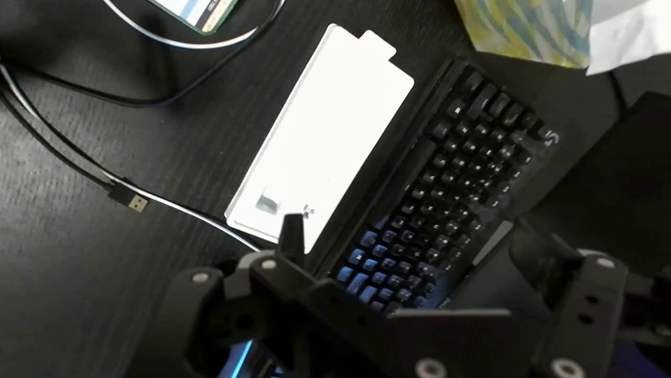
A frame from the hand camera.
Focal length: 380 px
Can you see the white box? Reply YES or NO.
YES
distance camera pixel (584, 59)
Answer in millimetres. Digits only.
268
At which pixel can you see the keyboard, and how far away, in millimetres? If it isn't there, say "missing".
(446, 174), 394 millimetres
